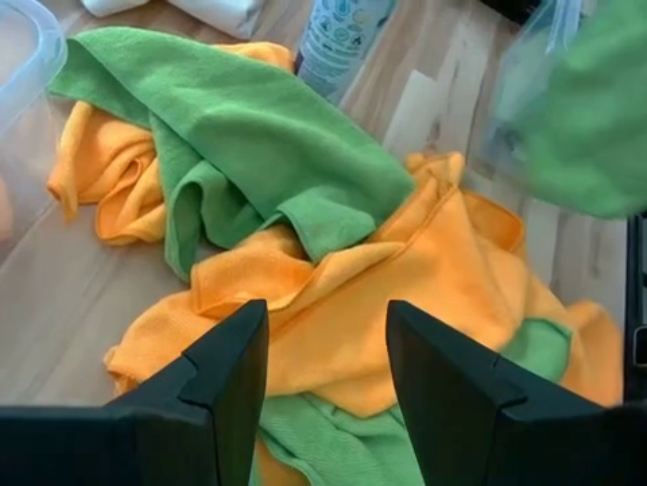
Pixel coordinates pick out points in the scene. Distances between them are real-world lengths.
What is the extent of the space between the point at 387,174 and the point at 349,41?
113 mm

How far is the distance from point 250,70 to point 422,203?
0.19 m

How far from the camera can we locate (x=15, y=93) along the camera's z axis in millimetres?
201

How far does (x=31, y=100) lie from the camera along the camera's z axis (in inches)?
8.16

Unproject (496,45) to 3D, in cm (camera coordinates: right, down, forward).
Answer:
(23.7, -27.1, 61.5)

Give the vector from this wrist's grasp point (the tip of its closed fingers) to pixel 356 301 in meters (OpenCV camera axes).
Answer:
(0.023, 0.026, 0.235)

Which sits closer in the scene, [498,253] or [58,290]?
[58,290]

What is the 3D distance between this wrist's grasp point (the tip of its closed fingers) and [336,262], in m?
0.22

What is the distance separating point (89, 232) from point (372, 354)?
239 millimetres

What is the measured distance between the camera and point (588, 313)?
1.463 ft

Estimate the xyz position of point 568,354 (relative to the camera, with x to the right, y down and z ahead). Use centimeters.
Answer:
(21.3, 9.7, 39.3)

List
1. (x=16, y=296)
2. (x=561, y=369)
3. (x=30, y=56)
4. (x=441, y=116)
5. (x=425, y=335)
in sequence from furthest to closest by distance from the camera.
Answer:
(x=441, y=116) > (x=561, y=369) > (x=16, y=296) > (x=30, y=56) > (x=425, y=335)

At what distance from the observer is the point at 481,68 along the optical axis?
0.58 m

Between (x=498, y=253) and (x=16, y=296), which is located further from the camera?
(x=498, y=253)

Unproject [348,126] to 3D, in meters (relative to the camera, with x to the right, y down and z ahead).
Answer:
(0.022, -0.104, 0.392)

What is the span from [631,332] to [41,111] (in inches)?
23.99

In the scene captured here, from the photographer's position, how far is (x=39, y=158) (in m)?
0.33

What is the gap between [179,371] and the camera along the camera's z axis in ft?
0.22

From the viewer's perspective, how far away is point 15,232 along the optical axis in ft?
1.01

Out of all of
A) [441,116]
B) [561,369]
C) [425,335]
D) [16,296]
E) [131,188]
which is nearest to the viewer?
[425,335]

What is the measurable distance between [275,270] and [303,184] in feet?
0.28

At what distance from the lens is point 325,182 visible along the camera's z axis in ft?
1.25

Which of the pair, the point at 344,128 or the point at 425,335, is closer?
the point at 425,335

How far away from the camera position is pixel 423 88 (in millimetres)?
528

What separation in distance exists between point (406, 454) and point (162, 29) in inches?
17.54

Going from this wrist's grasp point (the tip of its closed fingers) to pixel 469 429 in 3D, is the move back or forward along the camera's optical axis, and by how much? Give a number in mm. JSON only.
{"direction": "back", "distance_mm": 42}

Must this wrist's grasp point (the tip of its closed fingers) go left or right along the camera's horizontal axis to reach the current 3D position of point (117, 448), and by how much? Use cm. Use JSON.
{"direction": "left", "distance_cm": 1.9}
